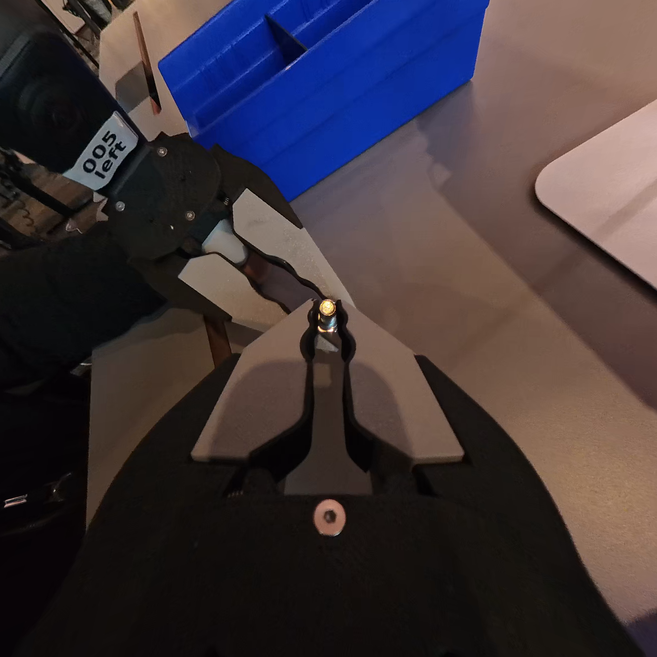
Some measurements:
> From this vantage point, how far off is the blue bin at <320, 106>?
9.1 in
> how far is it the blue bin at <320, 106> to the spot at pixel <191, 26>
30.4 in
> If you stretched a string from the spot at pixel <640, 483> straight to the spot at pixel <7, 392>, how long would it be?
21.8 in
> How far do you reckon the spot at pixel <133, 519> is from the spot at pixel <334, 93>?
11.5 in
